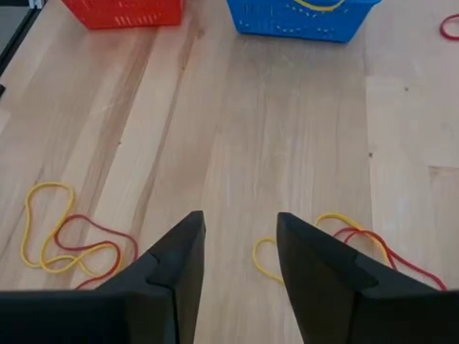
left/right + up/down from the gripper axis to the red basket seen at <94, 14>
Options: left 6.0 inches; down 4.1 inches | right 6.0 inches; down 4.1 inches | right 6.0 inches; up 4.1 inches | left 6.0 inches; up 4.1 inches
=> left 6.0 inches; up 4.1 inches
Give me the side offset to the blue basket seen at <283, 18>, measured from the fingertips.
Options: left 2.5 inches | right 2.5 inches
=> right 2.5 inches
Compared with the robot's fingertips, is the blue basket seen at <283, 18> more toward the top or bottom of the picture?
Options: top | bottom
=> top
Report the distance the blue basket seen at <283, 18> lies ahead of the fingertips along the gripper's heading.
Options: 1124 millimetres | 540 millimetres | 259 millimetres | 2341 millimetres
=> 259 millimetres
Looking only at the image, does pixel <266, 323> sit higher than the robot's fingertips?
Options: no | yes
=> no
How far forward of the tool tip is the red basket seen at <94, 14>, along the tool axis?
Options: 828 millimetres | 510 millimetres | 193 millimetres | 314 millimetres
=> 314 millimetres
